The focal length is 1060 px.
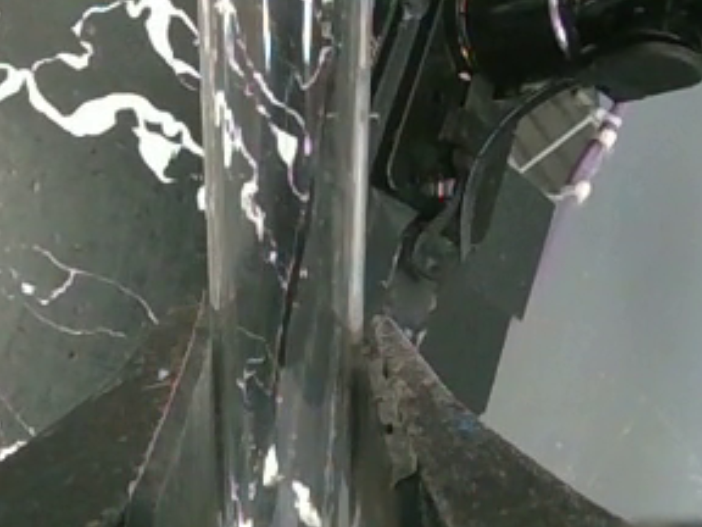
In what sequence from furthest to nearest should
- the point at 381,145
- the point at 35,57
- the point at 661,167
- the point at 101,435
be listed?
the point at 661,167, the point at 381,145, the point at 35,57, the point at 101,435

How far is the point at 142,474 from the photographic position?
86 millimetres

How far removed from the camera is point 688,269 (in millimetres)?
621

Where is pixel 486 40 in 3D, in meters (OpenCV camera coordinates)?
(0.059, -0.098, 0.460)

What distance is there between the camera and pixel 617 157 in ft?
1.883

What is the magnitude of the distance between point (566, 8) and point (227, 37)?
13.47 inches

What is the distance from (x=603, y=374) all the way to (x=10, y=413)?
328 mm

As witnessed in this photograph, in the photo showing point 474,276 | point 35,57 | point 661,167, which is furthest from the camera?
point 661,167

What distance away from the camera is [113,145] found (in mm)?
366

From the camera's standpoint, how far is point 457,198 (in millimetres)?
468

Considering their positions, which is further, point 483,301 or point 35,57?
point 483,301

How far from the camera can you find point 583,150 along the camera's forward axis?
550 mm

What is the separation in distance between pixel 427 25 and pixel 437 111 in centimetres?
3.8

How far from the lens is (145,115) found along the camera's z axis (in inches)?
14.76

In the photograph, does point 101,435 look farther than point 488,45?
No

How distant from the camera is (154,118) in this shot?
0.378m

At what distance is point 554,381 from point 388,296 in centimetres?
12.2

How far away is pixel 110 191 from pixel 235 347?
259mm

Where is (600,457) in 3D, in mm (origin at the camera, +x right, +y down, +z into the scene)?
(129, 99, 559)

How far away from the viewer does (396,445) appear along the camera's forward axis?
0.309ft

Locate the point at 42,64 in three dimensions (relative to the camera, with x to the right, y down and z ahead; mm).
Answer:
(-104, -67, 347)

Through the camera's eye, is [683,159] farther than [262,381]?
Yes

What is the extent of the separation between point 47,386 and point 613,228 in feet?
1.089
